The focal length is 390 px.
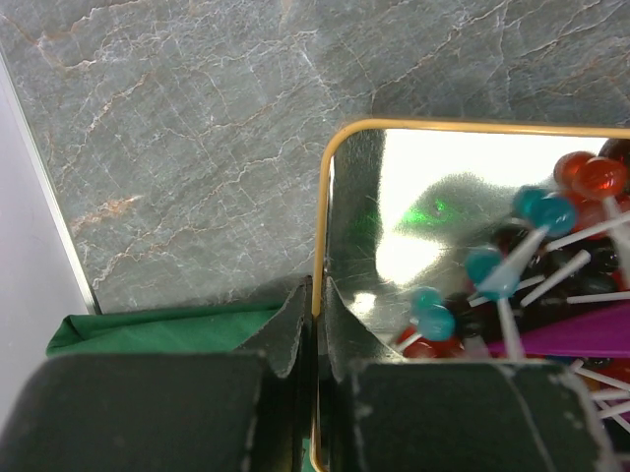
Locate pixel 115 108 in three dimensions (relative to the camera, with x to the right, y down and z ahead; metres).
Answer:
(-0.119, -0.075, 0.221)

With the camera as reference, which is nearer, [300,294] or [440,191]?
[300,294]

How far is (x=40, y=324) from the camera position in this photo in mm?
319

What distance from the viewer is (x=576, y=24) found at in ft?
0.47

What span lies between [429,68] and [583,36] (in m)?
0.06

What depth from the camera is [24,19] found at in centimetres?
22.1

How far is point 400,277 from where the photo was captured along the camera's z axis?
0.18 metres

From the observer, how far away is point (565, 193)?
0.15 metres

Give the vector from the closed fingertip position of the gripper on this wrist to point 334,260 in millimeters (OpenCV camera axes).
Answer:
(8, -8, 34)

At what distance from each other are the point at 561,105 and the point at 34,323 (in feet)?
1.30

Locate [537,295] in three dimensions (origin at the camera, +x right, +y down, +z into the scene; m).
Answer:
(0.086, 0.023, 0.152)

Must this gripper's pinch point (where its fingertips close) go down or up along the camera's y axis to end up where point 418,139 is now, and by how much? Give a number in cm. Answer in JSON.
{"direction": "up", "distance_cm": 5.8}

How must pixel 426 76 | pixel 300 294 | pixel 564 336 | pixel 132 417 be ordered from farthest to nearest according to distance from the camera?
pixel 426 76
pixel 564 336
pixel 300 294
pixel 132 417

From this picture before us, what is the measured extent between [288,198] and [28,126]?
0.604ft

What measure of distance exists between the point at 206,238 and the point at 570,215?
0.604 feet

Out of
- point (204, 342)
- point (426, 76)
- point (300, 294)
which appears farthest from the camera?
point (204, 342)

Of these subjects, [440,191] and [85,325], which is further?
[85,325]

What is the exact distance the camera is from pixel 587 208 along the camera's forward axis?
145mm

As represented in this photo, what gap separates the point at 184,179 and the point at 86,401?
0.671 ft

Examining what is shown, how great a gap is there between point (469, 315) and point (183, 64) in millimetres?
187

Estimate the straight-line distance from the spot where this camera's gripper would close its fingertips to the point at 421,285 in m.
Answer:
0.06

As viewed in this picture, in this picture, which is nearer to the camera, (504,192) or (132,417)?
(132,417)

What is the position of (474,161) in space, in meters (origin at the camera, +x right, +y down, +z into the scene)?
(0.062, -0.030, 0.154)

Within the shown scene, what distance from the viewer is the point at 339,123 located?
18.4cm

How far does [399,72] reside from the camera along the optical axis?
0.554 ft

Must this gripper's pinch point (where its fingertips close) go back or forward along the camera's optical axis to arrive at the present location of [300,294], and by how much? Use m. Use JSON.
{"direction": "back", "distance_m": 0.029}

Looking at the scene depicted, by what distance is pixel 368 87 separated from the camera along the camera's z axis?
6.88 inches
